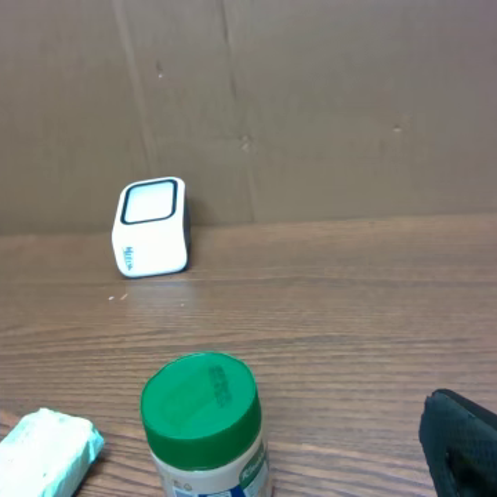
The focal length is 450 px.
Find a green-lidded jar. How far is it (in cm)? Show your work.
Location: (200, 399)
Edge pixels: (146, 436), (261, 420)
Size in the image = √((261 - 146)² + (436 - 420)²) = 116 px
Real size ≈ 6.1 cm
Depth = focal length × real size / size in the image = 450 × 6.1 / 116 = 23.7 cm
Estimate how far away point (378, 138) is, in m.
0.550
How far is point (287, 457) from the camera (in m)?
0.293
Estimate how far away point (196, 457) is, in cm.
22.2
